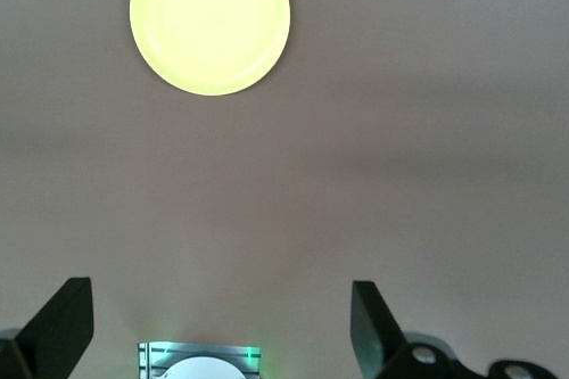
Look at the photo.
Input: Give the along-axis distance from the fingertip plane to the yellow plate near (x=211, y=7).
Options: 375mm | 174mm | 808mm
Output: 375mm
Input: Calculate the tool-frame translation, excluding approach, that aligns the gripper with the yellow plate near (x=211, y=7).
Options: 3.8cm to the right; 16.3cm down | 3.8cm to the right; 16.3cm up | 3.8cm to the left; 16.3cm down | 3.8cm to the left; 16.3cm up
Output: 3.8cm to the left; 16.3cm up
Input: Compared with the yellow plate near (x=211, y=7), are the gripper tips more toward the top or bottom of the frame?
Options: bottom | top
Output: bottom
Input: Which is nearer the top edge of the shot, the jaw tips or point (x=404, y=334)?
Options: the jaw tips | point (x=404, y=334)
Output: the jaw tips
